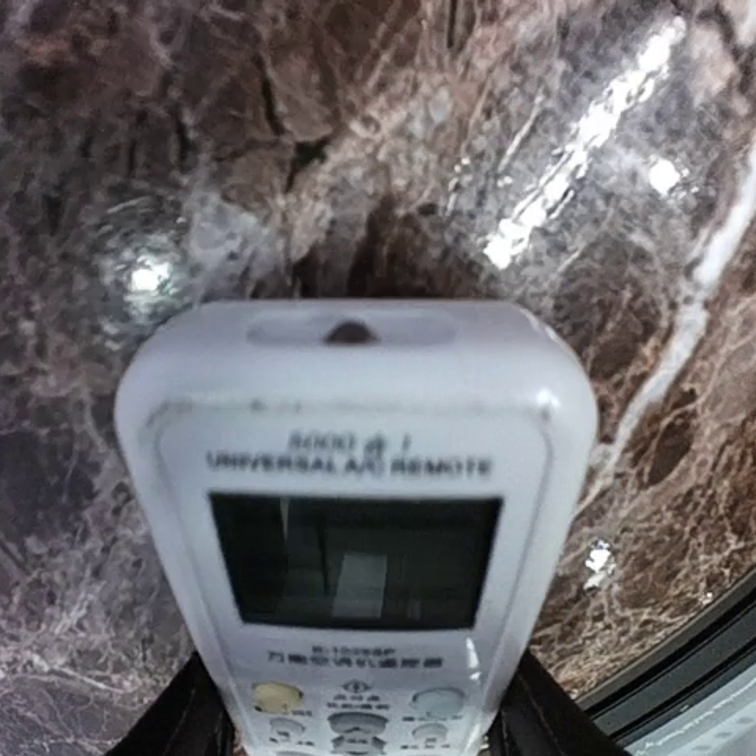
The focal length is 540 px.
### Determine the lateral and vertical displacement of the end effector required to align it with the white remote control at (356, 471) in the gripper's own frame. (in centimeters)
0.2 to the left, then 5.7 up

